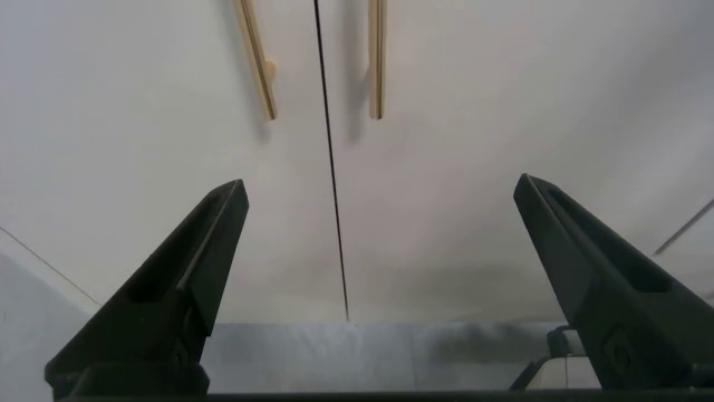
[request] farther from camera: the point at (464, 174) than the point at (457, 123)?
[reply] yes
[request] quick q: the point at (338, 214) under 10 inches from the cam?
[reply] no
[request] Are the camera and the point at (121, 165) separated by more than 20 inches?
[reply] no
